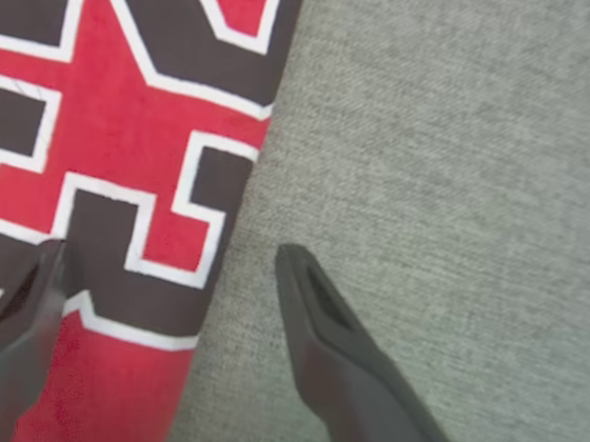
Measured from the camera, the spot at pixel [76, 11] is 10 centimetres away.
The estimated depth of the spot at pixel [153, 287] from the camera is 10 centimetres.
The real-world distance between the spot at pixel [233, 392] and the spot at pixel [153, 287] is approximately 3 centimetres.
The depth at the spot at pixel [392, 227] is 12 centimetres.
The z-distance from the camera to the spot at pixel [515, 161] is 13 centimetres.
The spot at pixel [503, 86] sits 13 centimetres from the camera.
The spot at pixel [484, 381] appears at a camera distance of 13 centimetres.
